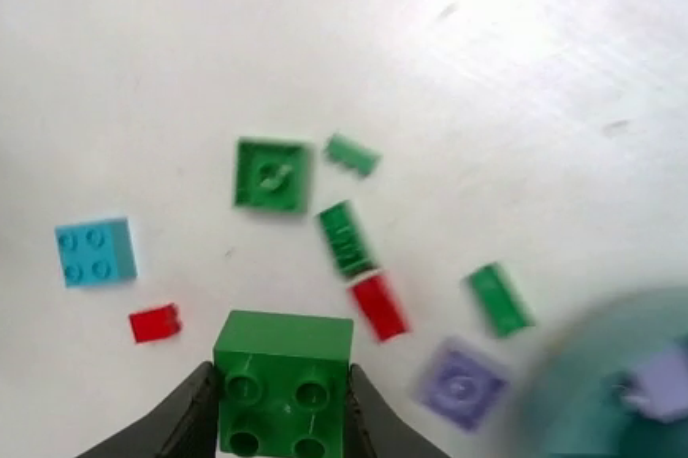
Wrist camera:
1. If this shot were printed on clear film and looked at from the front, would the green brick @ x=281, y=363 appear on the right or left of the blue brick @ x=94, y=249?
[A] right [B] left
[A] right
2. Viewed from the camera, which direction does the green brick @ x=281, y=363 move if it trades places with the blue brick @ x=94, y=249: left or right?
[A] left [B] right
[A] left
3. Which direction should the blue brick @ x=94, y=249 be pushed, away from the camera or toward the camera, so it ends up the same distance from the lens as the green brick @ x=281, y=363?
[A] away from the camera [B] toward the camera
[B] toward the camera
